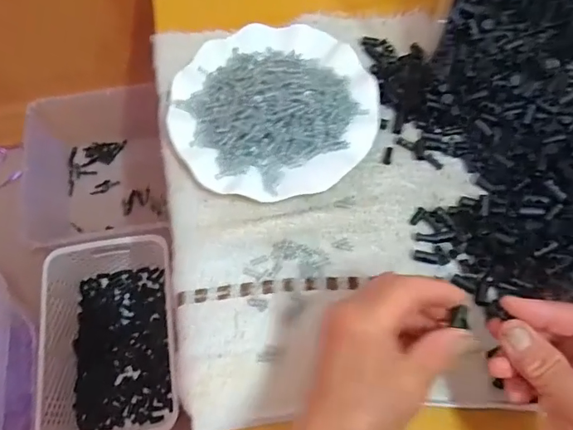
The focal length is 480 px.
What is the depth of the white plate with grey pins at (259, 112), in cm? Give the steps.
Edge pixels: (165, 116), (380, 114)
Real size ~ 19.3 cm
Apparent size = sqrt((380 - 165)**2 + (116 - 114)**2) = 215 px
Distance from the camera = focal length * real size / apparent size = 480 * 19.3 / 215 = 43.1 cm
